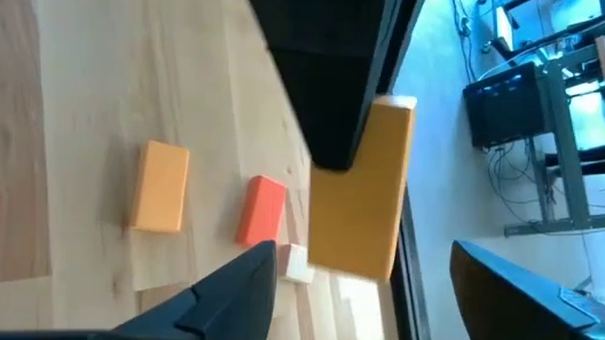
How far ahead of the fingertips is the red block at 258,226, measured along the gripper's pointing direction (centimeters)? 18.0 centimeters.
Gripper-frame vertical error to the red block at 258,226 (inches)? Down: 3.1 inches.
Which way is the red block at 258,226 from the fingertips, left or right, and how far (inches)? Left: 2.8 inches.
